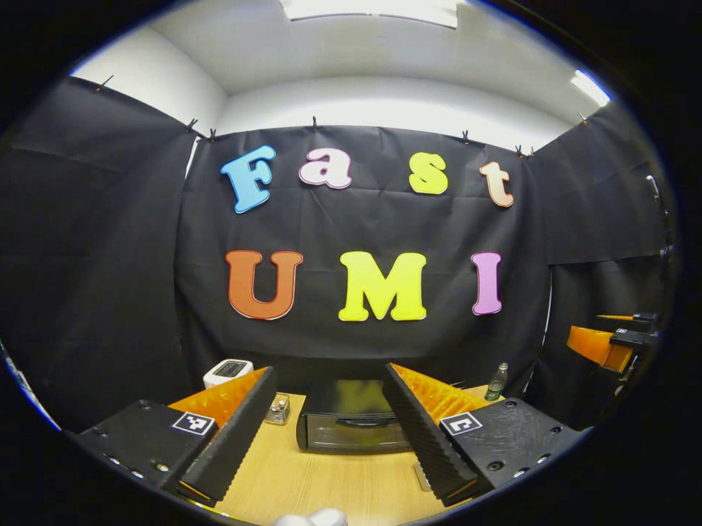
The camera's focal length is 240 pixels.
From the camera, how far is the plastic bottle (centimetres)?
Answer:
About 51.7 centimetres from the camera.
Where in the image can you see a black electric oven?
Answer:
(348,424)
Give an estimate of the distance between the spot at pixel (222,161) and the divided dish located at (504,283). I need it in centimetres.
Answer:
I can't see the divided dish here.
Would you say the spot at pixel (457,221) sits under 40 centimetres away from the camera? Yes or no?
Answer:
no
